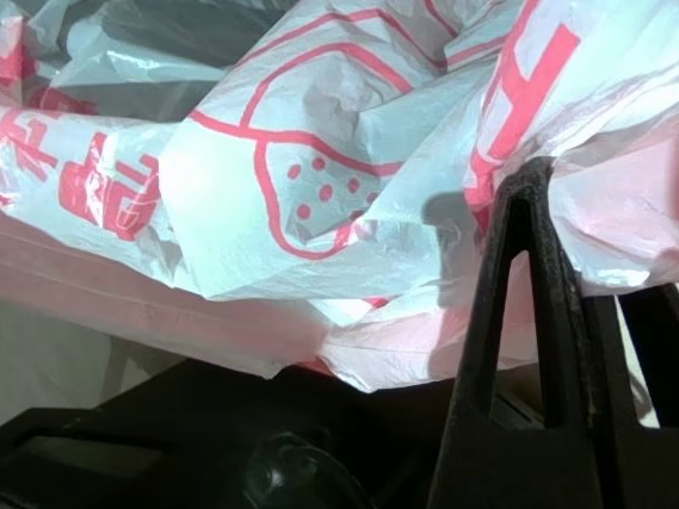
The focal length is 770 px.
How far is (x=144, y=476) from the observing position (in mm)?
363

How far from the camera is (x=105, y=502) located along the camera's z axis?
1.151 feet

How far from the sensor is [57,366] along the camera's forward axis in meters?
0.77

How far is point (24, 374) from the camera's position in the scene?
0.81 metres
